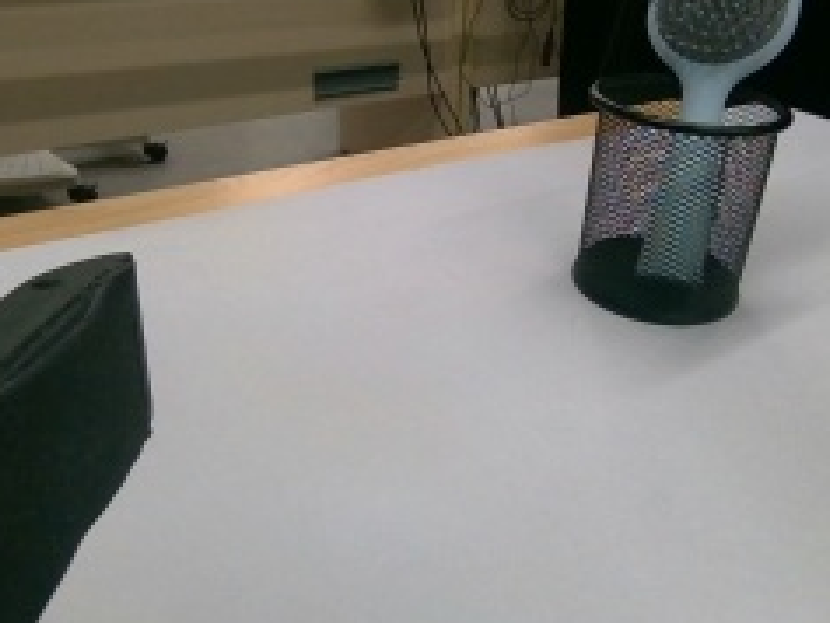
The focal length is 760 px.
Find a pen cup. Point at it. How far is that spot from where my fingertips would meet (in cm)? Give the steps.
Where the fingertips would meet: pixel (489, 285), depth ≈ 11.4 cm
Pen cup: pixel (677, 173), depth ≈ 32.4 cm
Forward = object depth − fingertip depth = 32.4 − 11.4 = 21.0 cm
Right of the fingertips ≈ 9.8 cm
Down from the fingertips ≈ -3.4 cm
Distance = √(forward² + right² + down²) = √(21.0² + 9.8² + (-3.4)²) = 23.4 cm
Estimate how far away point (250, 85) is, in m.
1.54
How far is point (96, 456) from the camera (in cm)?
7.9
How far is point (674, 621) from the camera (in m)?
0.21
